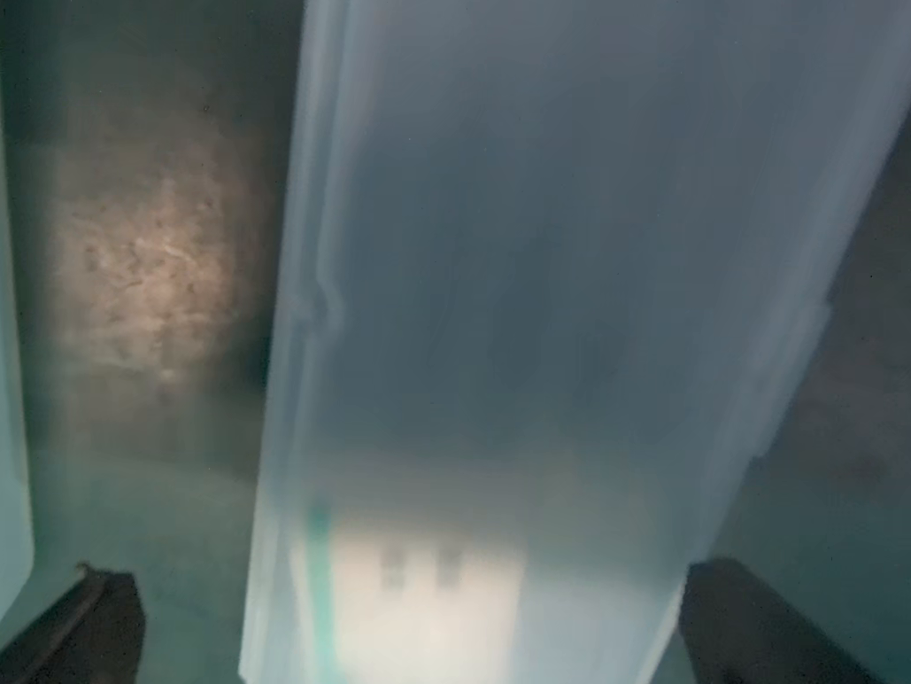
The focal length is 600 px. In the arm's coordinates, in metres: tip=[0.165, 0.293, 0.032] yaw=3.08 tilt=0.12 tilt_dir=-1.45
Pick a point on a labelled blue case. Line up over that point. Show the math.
Labelled blue case: at (564, 183)
Spot straight below the gripper: (405, 536)
Gap right in the image ≈ 0.024 m
Gap up in the image ≈ 0.062 m
Image right, in the arm's axes = (cos(yaw), sin(yaw)) = (cos(3.08), sin(3.08)) = (-0.998, 0.062)
Image up, in the arm's axes = (-sin(yaw), cos(yaw)) = (-0.062, -0.998)
Move = gap right × image right + gap up × image up = 0.024 × (-0.998, 0.062) + 0.062 × (-0.062, -0.998) = (-0.028, -0.060) m
Target = tip + move = (0.165, 0.293) + (-0.028, -0.060) = (0.137, 0.233) m
Distance to move = √((-0.028)² + (-0.060)²) = 0.066 m
Lined up before moving (within 0.02 m)? 0.066 ≥ 0.02, so no
